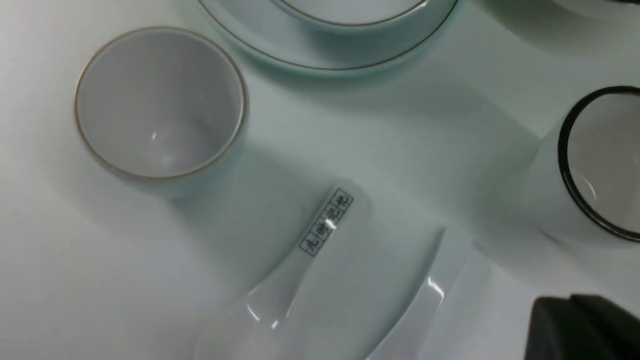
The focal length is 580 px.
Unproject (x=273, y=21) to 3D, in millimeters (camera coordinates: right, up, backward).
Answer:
(-28, 96, -358)

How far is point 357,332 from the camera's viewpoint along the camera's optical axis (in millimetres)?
318

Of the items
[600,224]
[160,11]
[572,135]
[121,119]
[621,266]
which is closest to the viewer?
[600,224]

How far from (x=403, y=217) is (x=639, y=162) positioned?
0.13 metres

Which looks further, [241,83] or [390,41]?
[390,41]

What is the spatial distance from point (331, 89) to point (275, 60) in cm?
4.0

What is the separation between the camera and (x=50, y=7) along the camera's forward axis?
0.36m

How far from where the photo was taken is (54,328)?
0.31 m

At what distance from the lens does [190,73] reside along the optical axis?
30.5 centimetres

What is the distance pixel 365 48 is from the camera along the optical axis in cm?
35.1

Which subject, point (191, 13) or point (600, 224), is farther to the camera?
point (191, 13)

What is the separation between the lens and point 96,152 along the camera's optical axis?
0.26 m

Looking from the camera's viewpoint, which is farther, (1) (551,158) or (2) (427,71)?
(2) (427,71)

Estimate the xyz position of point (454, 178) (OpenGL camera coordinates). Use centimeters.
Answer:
(8.2, 0.1, -34.8)

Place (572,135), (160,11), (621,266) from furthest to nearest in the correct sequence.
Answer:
1. (160,11)
2. (621,266)
3. (572,135)

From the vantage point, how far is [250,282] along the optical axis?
1.056ft

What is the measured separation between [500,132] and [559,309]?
273mm

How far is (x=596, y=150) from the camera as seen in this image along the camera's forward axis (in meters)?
0.31

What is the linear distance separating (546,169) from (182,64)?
0.617 feet

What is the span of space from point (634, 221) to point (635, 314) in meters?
0.09

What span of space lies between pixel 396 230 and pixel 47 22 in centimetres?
24.0

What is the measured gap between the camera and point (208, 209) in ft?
1.09

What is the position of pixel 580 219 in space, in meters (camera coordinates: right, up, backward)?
(0.124, -0.019, -0.269)
